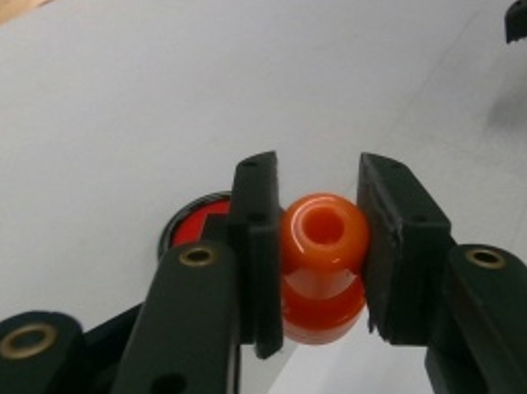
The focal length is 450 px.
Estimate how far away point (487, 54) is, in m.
0.353
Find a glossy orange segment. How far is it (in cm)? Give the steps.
Location: (325, 228)
Edges: (325, 193), (325, 341)
Size in pixels = 341 - 193 = 148 px
Physical size: about 3.6 cm
Depth = focal length * physical size / size in pixels = 450 * 3.6 / 148 = 10.9 cm
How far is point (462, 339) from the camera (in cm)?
7.7
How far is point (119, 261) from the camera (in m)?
0.213
